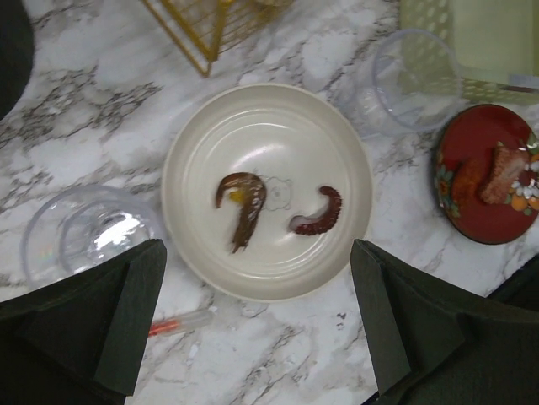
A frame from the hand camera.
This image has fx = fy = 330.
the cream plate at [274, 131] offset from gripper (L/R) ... right: 9 millimetres
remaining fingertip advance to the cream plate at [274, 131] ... 181 millimetres
